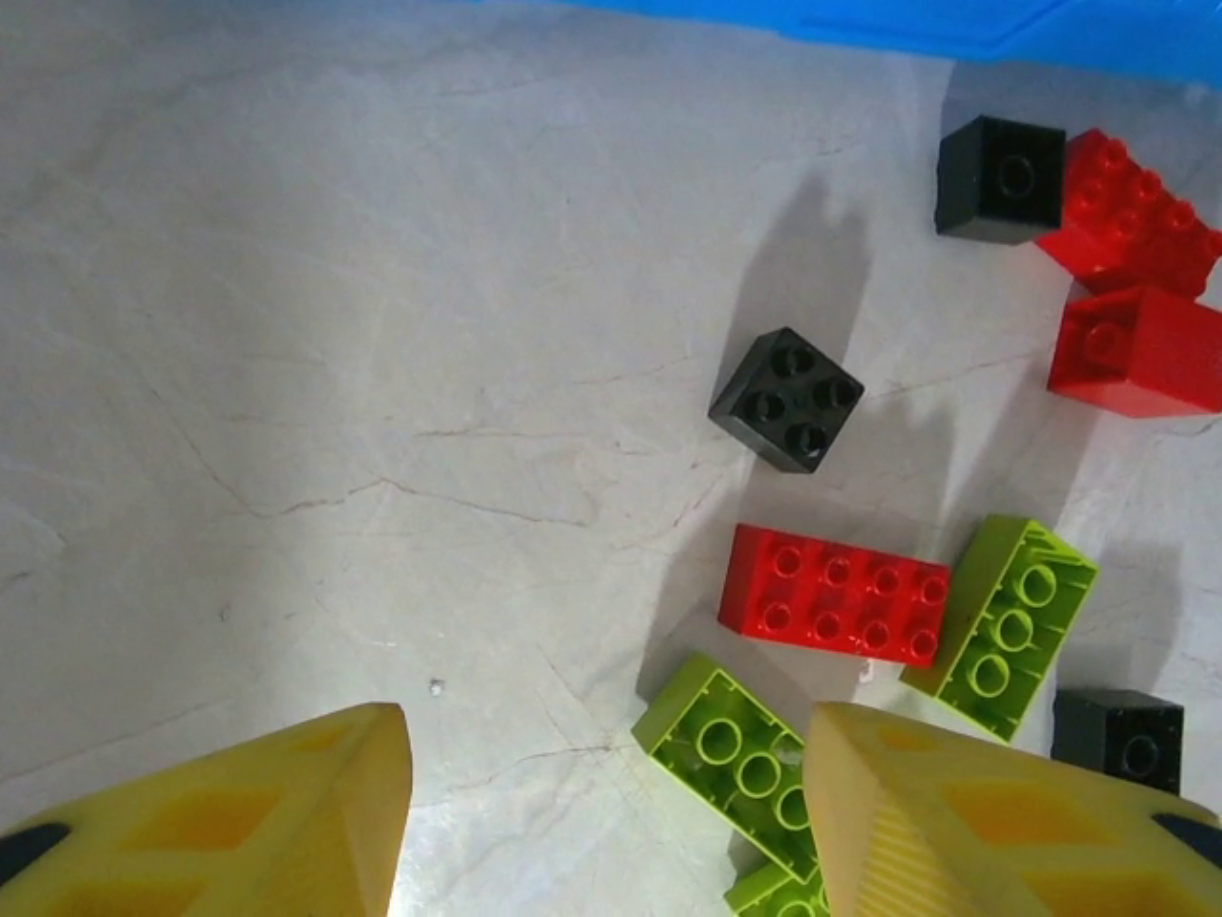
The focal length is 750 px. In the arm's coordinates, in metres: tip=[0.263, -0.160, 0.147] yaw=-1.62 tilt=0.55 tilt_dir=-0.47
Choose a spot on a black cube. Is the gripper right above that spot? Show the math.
Black cube: pixel (787, 398)
Spot straight below the gripper: (495, 602)
Gap right in the picture ≈ 0.080 m
Gap up in the picture ≈ 0.057 m
Picture right, in the arm's axes = (cos(yaw), sin(yaw)) = (cos(-1.62), sin(-1.62)) = (-0.049, -0.999)
Picture up, in the arm's axes = (-sin(yaw), cos(yaw)) = (0.999, -0.049)
Move = gap right * picture right + gap up * picture up = 0.080 * (-0.049, -0.999) + 0.057 * (0.999, -0.049) = (0.053, -0.083) m
Goal = tip + move = (0.263, -0.160) + (0.053, -0.083) = (0.316, -0.243) m
Length of the move = sqrt(0.053^2 + (-0.083)^2) = 0.098 m
Lined up (within 0.02 m)? 0.098 >= 0.02, so no
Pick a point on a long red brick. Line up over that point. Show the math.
Long red brick: pixel (833, 591)
Spot straight below the gripper: (495, 602)
Gap right in the picture ≈ 0.096 m
Gap up in the picture ≈ 0.002 m
Picture right, in the arm's axes = (cos(yaw), sin(yaw)) = (cos(-1.62), sin(-1.62)) = (-0.049, -0.999)
Picture up, in the arm's axes = (-sin(yaw), cos(yaw)) = (0.999, -0.049)
Move = gap right * picture right + gap up * picture up = 0.096 * (-0.049, -0.999) + 0.002 * (0.999, -0.049) = (-0.003, -0.096) m
Goal = tip + move = (0.263, -0.160) + (-0.003, -0.096) = (0.260, -0.256) m
Length of the move = sqrt((-0.003)^2 + (-0.096)^2) = 0.096 m
Already lined up (within 0.02 m)? 0.096 >= 0.02, so no
